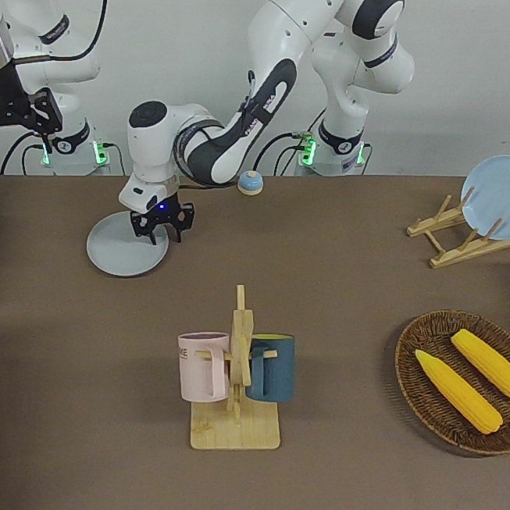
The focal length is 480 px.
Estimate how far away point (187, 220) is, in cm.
107.1
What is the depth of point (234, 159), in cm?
85.5
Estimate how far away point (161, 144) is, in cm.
86.1
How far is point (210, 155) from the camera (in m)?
0.836
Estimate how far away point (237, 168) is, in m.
0.876
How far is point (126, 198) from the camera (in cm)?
93.4
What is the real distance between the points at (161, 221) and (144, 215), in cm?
4.2
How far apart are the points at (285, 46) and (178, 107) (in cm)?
21.4
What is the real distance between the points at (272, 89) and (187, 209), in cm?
33.8
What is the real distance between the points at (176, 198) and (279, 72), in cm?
32.9
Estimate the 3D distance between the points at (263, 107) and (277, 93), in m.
0.035
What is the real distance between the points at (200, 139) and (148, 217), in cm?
25.4
